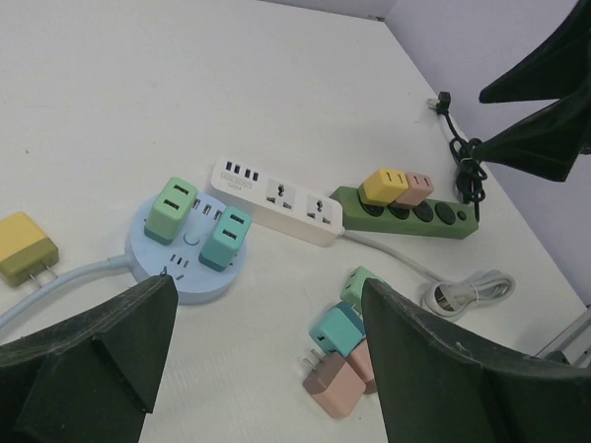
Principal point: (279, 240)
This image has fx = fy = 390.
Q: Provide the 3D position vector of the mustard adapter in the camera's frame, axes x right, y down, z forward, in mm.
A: (-198, 6, 285)
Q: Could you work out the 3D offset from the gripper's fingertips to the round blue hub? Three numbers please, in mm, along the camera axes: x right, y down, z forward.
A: (-76, -6, 194)
